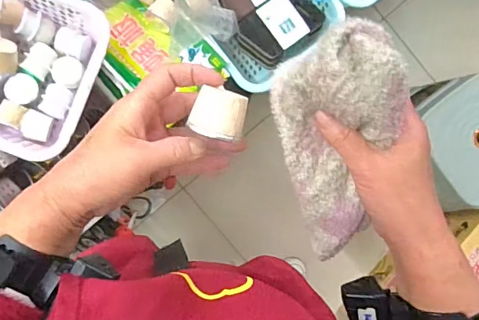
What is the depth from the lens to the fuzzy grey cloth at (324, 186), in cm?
33.9
